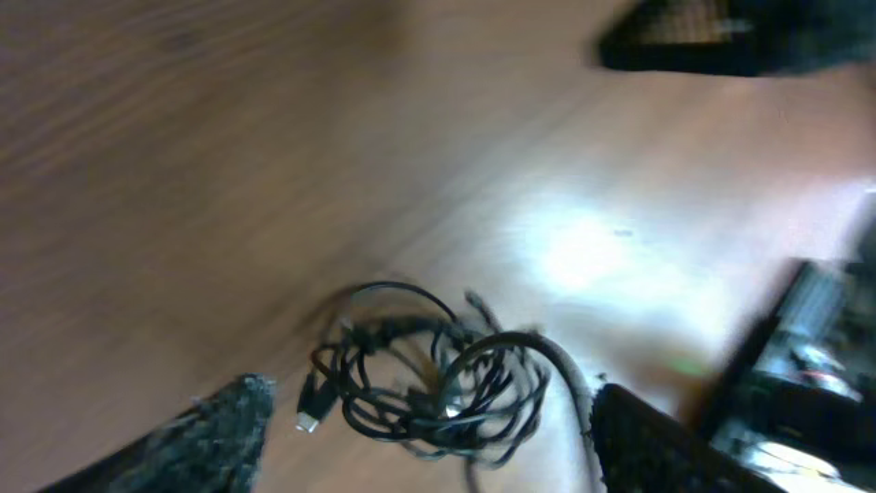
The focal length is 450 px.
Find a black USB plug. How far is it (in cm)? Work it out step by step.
Position in the image: (318, 399)
Opposite edges: (301, 429), (324, 382)
Span in pixels = sqrt((324 - 301)**2 + (429 - 382)**2) = 52 px
True span ~ 3.0 cm
Distance from the camera = focal length * true span / span in pixels = 450 * 3.0 / 52 = 26.0 cm
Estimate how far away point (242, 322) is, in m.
0.253
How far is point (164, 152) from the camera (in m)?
0.234
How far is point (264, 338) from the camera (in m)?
0.258
